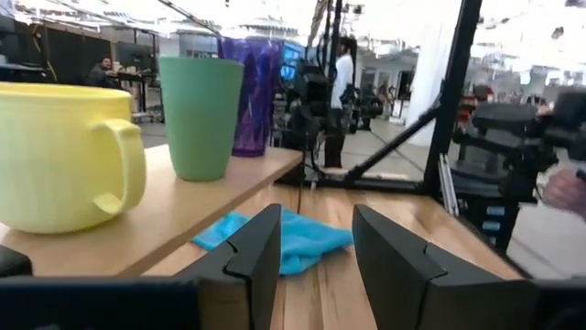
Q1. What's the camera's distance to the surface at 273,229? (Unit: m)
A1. Approx. 0.082 meters.

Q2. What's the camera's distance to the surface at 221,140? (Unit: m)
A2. Approx. 0.309 meters.

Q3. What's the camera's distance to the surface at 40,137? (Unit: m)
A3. Approx. 0.164 meters.

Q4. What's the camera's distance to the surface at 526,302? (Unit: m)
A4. Approx. 0.037 meters.

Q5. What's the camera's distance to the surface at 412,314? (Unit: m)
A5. Approx. 0.065 meters.

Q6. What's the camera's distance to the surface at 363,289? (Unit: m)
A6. Approx. 0.399 meters.

